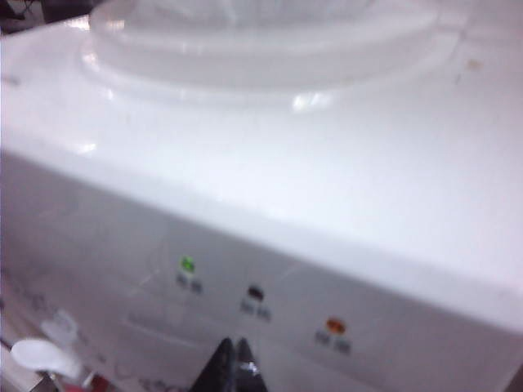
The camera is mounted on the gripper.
In the picture from the camera on the wrist, what's the up/down difference between the dispenser at (x=269, y=188) and the gripper's direction line? Answer in a sentence.
You need 2.8cm up.
Please estimate how far the dispenser at (x=269, y=188) lies ahead of the gripper tips along its pointing axis. Tell me briefly.
2.9cm or so.
In which direction and by how much should the end effector translate sideways to align with the dispenser at (x=269, y=188)? Tell me briefly.
Something like 0.9cm to the right.
